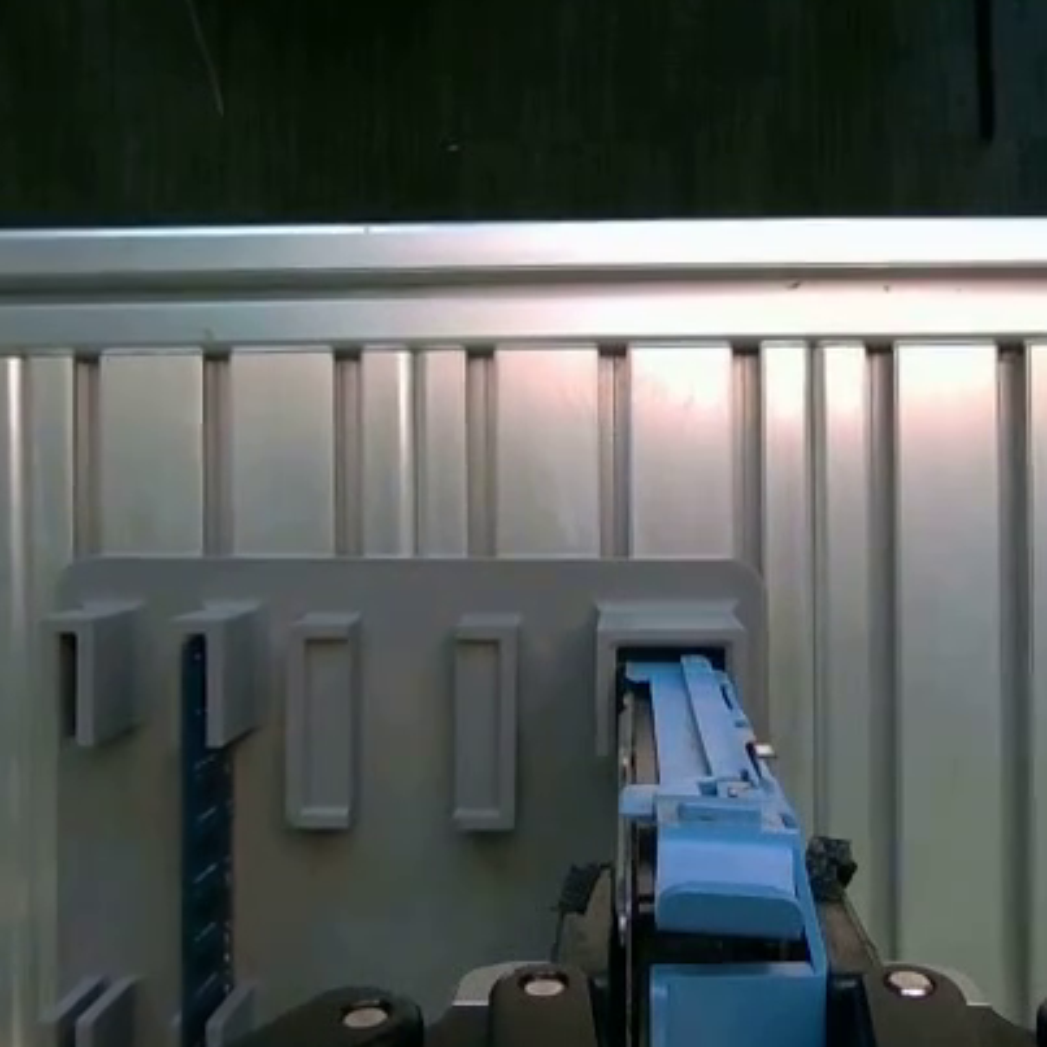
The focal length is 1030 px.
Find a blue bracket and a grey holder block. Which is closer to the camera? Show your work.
Blue bracket: pixel (733, 1024), depth: about 11.5 cm
Grey holder block: pixel (487, 635), depth: about 28.9 cm
Compare the depths: 11.5 < 28.9
Closer: blue bracket
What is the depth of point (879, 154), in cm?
113.6
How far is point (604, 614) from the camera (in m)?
0.29
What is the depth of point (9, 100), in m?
1.14
